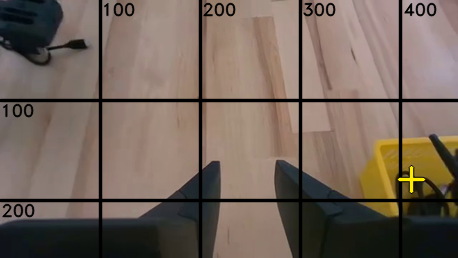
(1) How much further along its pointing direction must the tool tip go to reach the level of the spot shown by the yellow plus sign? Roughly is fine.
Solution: ~9cm
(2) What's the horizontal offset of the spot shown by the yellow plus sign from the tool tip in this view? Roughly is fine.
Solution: right: 16cm
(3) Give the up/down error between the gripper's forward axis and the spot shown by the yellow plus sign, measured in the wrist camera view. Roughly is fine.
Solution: down: 6cm
